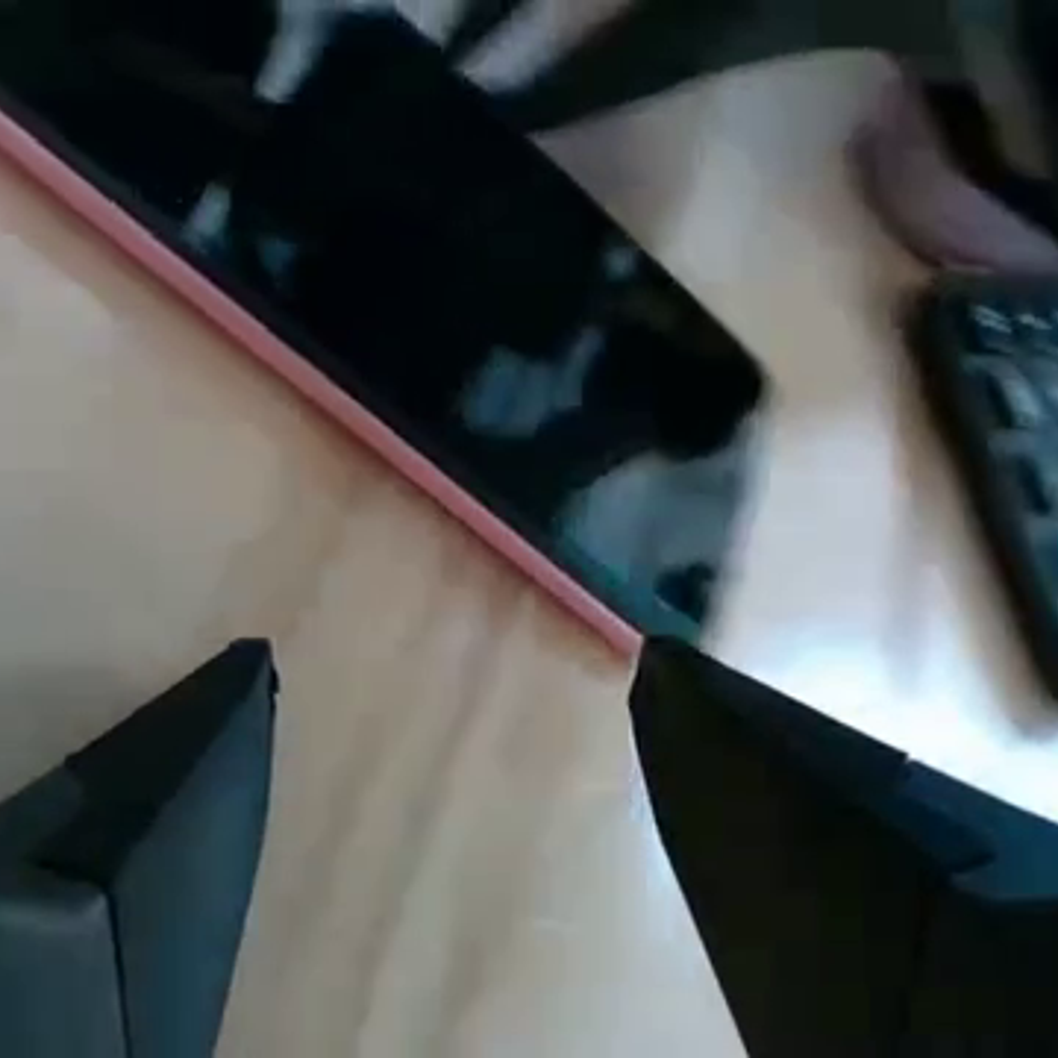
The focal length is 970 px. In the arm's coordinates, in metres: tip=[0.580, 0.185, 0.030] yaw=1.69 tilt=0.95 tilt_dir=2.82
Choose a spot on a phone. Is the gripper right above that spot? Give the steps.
Phone: at (265, 136)
Where the gripper would land: (419, 722)
Error right in the picture ≈ -0.030 m
Error up in the picture ≈ 0.075 m
Picture right, in the arm's axes = (cos(yaw), sin(yaw)) = (cos(1.69), sin(1.69)) = (-0.119, 0.993)
Picture up, in the arm's axes = (-sin(yaw), cos(yaw)) = (-0.993, -0.119)
Move = error right × picture right + error up × picture up = -0.030 × (-0.119, 0.993) + 0.075 × (-0.993, -0.119) = (-0.071, -0.039) m
Target = tip + move = (0.580, 0.185) + (-0.071, -0.039) = (0.509, 0.146) m
Length of the move = √((-0.071)² + (-0.039)²) = 0.081 m
Lined up (within 0.02 m)? 0.081 ≥ 0.02, so no
